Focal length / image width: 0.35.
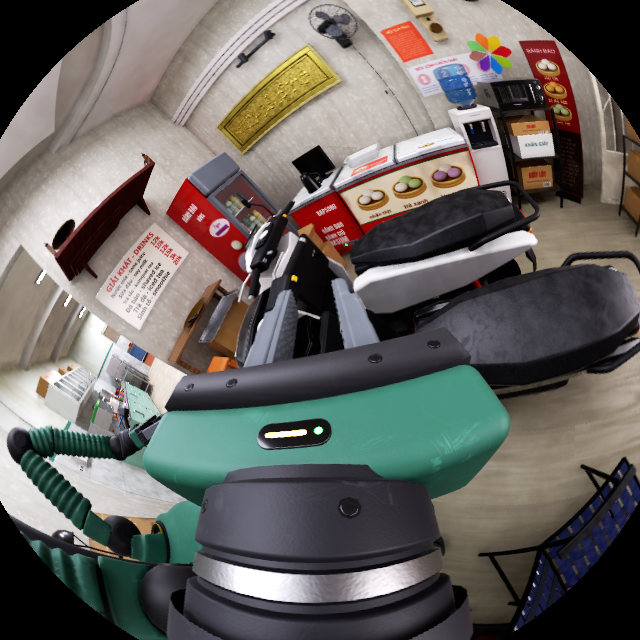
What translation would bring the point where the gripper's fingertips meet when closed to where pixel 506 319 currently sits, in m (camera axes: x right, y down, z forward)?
(0.475, 0.017, 0.235)

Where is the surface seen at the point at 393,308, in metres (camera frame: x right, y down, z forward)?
(0.362, -0.057, 1.050)

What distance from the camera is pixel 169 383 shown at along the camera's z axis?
3820 mm

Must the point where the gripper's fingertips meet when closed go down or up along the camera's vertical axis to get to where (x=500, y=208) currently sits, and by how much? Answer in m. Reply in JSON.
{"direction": "up", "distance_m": 0.381}

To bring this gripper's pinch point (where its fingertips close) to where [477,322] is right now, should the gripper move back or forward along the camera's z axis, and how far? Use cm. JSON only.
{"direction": "forward", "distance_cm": 28.4}

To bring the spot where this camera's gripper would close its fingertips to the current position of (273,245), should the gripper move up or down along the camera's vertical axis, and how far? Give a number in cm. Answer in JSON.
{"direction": "up", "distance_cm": 32.6}

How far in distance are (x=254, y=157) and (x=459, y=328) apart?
2787 mm

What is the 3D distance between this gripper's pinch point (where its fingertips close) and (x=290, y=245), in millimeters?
965

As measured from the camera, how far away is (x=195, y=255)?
196.0 cm

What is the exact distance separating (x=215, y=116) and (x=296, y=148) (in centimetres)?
112.7

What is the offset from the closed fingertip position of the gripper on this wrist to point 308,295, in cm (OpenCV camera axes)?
(-5.3, -10.4, 91.6)

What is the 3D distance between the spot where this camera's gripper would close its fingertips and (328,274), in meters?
1.178

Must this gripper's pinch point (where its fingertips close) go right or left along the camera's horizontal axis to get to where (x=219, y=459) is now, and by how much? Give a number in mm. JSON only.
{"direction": "left", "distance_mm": 21}

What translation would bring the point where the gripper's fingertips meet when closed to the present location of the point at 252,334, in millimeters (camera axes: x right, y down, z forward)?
(-185, 59, 417)

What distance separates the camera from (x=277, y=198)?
2.584m

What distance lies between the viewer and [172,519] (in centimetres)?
27.1

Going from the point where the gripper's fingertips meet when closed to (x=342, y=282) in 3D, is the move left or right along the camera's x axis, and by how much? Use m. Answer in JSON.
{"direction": "right", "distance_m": 0.022}

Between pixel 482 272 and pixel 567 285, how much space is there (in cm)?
42.0

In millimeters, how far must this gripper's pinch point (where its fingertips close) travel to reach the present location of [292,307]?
26

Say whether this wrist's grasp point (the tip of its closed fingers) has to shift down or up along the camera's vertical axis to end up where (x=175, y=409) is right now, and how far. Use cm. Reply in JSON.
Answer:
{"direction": "down", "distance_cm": 5.2}
